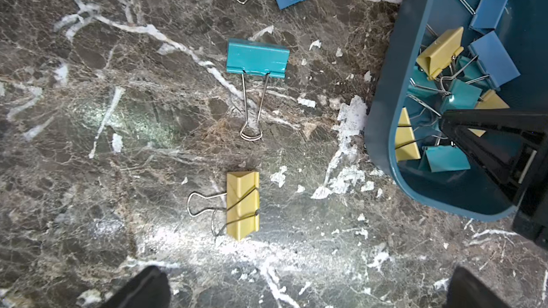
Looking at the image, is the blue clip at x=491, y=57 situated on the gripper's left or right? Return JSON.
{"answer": "right"}
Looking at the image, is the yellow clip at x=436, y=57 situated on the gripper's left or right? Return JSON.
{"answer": "right"}
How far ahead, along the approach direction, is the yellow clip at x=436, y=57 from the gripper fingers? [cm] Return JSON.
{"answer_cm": 21.4}
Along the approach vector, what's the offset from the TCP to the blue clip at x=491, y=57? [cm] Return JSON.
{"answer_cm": 22.8}
